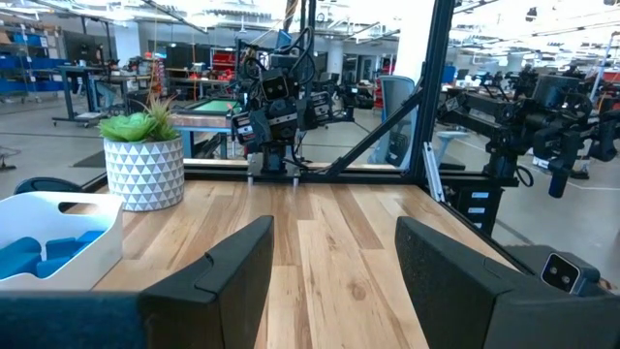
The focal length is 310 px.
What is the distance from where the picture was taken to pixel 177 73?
4.651 metres

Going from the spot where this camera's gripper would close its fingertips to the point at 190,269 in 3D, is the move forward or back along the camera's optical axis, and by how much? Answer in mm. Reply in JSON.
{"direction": "back", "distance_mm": 42}

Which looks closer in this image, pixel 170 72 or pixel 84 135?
pixel 170 72

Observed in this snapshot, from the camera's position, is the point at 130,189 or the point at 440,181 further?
the point at 440,181

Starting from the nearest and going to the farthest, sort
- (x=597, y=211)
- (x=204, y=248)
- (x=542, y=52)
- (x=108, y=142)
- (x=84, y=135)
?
(x=204, y=248), (x=108, y=142), (x=597, y=211), (x=542, y=52), (x=84, y=135)

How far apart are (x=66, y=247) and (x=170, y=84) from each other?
486.7cm

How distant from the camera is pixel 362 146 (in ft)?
2.500

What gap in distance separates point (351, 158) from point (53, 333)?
0.749 m

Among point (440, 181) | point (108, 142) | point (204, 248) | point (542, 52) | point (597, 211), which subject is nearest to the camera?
point (204, 248)

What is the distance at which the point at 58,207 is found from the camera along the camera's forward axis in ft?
1.426

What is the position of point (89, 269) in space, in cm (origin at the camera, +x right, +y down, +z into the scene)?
(-25.7, 10.6, 35.9)

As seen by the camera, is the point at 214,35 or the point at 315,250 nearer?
the point at 315,250

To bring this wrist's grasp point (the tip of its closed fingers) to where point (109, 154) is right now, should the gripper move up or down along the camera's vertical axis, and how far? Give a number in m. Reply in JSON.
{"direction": "up", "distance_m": 0.059}

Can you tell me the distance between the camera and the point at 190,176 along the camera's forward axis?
0.750 meters

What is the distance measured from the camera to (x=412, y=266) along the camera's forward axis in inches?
3.72

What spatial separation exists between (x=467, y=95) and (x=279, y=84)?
605 millimetres

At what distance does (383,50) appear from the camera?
421.7 cm

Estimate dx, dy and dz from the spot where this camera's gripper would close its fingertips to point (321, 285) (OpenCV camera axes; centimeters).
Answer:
(0.1, 11.9, 29.2)

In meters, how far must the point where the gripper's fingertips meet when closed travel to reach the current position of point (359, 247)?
0.400

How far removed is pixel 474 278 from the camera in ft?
0.219

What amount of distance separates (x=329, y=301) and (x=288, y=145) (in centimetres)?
46.9

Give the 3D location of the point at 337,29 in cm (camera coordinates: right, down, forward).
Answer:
(33.4, -194.6, 411.8)

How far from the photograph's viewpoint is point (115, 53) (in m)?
4.489

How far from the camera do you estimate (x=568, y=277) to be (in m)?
0.380

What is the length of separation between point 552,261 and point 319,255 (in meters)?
0.307

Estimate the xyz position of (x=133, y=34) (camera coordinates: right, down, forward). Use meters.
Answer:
(-2.543, -2.030, 4.414)

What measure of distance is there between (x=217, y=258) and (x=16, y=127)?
22.796 feet
